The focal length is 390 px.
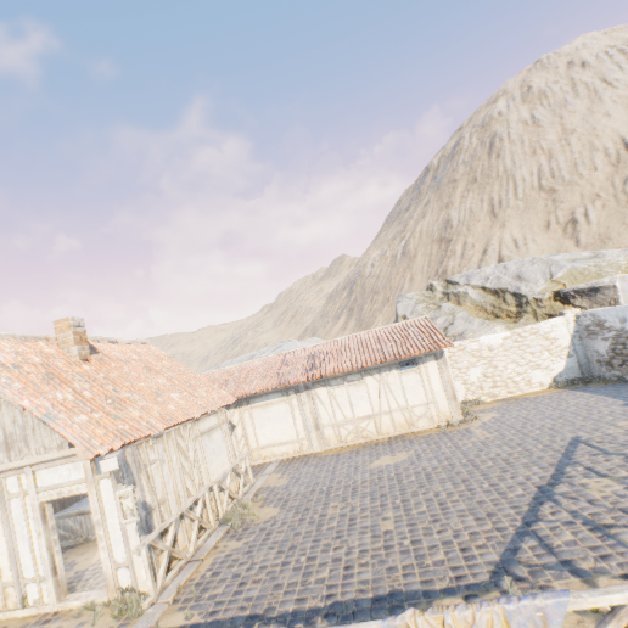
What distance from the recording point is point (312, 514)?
9424 mm

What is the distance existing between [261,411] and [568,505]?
458 inches

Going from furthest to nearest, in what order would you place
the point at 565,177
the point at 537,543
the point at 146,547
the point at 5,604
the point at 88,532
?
the point at 565,177
the point at 88,532
the point at 5,604
the point at 146,547
the point at 537,543

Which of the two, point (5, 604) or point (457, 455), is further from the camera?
point (457, 455)

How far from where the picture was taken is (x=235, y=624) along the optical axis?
5679 millimetres

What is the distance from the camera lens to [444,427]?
1467 cm

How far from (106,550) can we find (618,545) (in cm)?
880

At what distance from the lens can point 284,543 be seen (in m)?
8.13

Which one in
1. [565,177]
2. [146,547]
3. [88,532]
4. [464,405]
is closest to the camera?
[146,547]

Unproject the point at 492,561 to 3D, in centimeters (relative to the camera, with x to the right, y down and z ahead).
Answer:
(275, 385, 595)

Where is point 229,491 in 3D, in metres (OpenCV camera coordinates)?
(-2.49, 5.20, 10.96)

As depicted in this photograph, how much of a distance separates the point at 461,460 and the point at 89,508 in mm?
11179

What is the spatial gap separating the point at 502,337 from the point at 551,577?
14.5 meters

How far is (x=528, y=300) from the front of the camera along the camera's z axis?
2084 centimetres

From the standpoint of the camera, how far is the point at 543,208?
156 feet

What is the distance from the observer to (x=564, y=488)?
7.88 m

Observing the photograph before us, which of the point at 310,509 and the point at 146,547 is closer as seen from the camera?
the point at 146,547

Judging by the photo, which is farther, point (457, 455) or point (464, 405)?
point (464, 405)

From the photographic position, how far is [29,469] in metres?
7.64

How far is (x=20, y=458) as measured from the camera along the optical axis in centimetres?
764

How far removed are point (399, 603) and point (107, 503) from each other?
18.9ft

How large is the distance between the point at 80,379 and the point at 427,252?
55.8 meters

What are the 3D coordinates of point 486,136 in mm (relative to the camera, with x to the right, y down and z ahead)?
(28718, -29434, 69081)
